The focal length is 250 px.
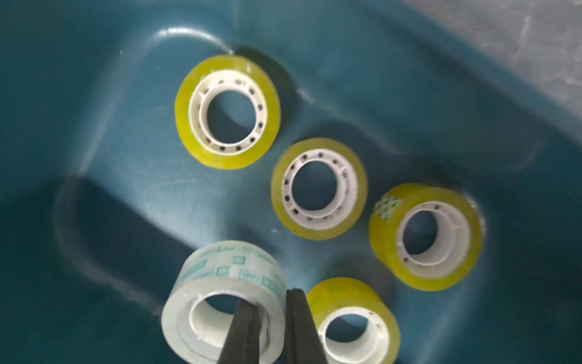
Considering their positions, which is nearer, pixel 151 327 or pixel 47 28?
pixel 47 28

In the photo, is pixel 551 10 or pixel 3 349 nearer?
pixel 3 349

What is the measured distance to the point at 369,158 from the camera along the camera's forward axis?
0.435 feet

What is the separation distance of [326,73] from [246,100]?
41 millimetres

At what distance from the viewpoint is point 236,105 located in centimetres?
12.3

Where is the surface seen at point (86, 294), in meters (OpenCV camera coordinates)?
(-0.099, 0.051, 0.111)

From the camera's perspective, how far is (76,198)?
12.0cm

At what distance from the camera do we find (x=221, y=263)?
0.271ft

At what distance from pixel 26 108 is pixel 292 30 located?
11.7 centimetres

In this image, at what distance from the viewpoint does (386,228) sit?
12.3 centimetres

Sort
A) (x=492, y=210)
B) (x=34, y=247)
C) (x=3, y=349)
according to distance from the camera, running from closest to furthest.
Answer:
(x=3, y=349) < (x=34, y=247) < (x=492, y=210)

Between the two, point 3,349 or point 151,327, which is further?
point 151,327

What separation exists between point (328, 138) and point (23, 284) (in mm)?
144

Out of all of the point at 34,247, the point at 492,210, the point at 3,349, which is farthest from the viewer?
the point at 492,210

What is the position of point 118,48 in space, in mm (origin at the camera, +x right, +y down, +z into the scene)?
(-85, -62, 113)

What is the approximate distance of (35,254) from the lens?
10.2cm

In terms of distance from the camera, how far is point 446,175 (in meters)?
0.14

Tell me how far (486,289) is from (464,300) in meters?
0.01

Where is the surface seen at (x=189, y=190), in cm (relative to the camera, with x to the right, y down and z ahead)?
(-5.5, 0.4, 12.7)

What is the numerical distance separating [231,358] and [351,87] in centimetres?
11.4

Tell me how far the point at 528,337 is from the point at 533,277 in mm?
25

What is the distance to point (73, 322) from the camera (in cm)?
10.0

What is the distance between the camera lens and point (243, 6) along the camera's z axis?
0.355 feet
